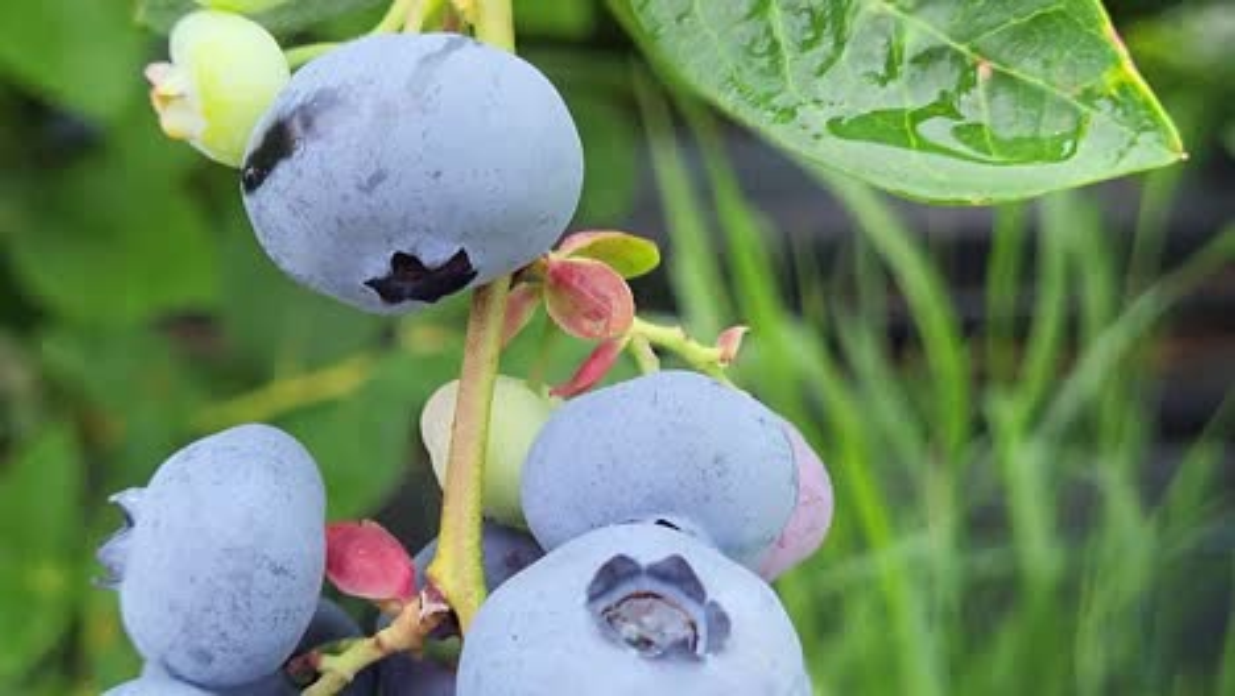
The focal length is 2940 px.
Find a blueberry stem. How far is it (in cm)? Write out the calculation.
Location: (471, 457)
Edges: (460, 626), (494, 280)
Apparent span = sqrt((494 - 460)^2 + (626 - 280)^2) = 348 px
True span ≈ 1.7 cm
Distance from the camera = focal length * true span / apparent span = 2940 * 1.7 / 348 = 14.4 cm
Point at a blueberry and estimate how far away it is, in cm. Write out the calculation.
Location: (412, 170)
Edges: (246, 199), (579, 141)
Apparent span = sqrt((579 - 246)^2 + (199 - 141)^2) = 338 px
True span ≈ 1.7 cm
Distance from the camera = focal length * true span / apparent span = 2940 * 1.7 / 338 = 14.8 cm
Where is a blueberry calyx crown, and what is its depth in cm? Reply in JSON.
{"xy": [658, 607], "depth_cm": 13.6}
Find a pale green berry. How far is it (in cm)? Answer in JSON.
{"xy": [217, 83], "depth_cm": 15.7}
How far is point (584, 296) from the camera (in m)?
0.157
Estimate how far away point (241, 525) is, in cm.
15.0
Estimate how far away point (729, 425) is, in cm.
15.1
